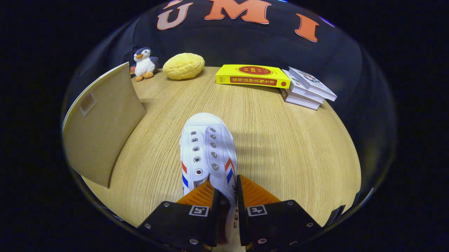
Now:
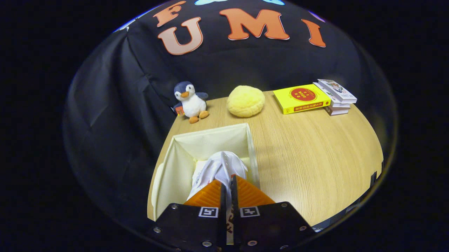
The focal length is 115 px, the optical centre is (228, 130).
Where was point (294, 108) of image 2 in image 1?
[231, 78]
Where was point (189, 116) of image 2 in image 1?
[136, 74]
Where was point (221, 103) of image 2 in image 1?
hidden
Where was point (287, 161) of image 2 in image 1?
[173, 126]
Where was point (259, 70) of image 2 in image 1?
[223, 47]
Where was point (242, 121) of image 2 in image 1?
[170, 83]
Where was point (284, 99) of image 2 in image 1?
[225, 70]
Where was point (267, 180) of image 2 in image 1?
[138, 139]
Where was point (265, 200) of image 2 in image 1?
on the gripper
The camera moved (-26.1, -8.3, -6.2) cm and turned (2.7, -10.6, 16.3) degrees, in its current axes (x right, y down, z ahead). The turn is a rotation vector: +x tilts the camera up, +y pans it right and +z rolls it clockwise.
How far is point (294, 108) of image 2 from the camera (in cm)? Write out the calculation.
In image 1: (231, 78)
Lens distortion: too large to triangulate
Depth ≈ 42.2 cm
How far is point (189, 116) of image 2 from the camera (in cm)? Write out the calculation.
In image 1: (136, 74)
Lens distortion: too large to triangulate
Depth ≈ 53.0 cm
